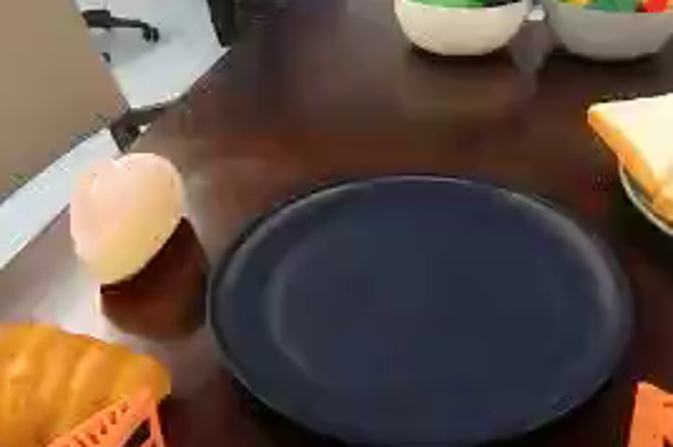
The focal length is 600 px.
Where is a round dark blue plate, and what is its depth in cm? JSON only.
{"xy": [413, 310], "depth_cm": 36.7}
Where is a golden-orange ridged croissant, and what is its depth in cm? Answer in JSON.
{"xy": [1, 393], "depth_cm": 27.5}
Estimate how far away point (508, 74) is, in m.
0.669
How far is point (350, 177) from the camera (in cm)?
49.8
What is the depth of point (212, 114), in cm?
59.0
